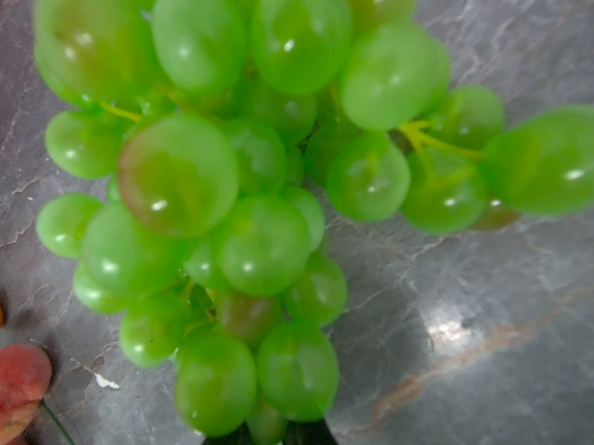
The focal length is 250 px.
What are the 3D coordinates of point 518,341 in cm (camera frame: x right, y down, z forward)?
(6.6, 3.3, 8.3)

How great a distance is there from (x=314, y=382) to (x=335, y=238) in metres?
0.046

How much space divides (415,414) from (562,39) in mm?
113

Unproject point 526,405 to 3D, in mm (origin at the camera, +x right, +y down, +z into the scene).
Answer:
(68, 51, 84)

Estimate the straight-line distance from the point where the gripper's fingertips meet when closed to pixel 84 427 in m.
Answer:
0.121

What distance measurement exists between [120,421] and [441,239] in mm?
165

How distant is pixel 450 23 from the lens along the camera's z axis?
82 millimetres

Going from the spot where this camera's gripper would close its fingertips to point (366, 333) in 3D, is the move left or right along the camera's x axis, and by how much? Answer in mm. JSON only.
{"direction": "right", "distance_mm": 34}

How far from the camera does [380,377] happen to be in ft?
0.300

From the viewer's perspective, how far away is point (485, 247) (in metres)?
0.083

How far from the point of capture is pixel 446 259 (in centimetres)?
8.5

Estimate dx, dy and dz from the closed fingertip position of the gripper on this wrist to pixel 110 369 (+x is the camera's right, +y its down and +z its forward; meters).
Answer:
(-0.084, 0.019, 0.022)

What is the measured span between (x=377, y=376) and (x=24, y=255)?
18.9 cm

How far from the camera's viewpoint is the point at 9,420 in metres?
0.102

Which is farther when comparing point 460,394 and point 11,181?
point 11,181

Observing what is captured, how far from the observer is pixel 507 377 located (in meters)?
0.084

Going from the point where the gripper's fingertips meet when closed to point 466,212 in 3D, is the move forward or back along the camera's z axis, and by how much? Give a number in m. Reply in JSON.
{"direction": "back", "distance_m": 0.034}

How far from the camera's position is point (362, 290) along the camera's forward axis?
91 mm

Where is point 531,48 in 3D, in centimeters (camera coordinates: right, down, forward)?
(6.5, -4.6, 7.9)

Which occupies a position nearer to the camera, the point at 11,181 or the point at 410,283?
the point at 410,283

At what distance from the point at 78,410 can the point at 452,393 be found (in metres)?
0.178

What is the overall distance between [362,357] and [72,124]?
0.110m

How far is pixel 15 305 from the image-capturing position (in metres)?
0.129

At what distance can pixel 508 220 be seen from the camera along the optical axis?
7.1 cm

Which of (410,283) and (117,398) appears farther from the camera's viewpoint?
(117,398)
